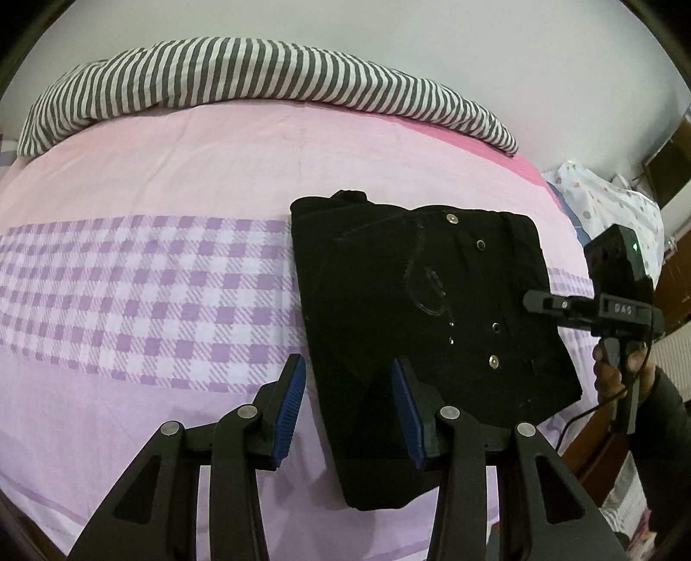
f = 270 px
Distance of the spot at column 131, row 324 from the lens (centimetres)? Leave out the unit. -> 14.2
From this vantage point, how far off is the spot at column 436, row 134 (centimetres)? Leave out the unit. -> 39.0
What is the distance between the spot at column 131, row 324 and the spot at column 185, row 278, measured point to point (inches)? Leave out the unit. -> 2.2
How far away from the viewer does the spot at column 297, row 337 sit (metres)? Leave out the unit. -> 0.177
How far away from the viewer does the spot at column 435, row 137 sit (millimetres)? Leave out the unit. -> 383
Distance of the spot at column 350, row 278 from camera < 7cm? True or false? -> False.
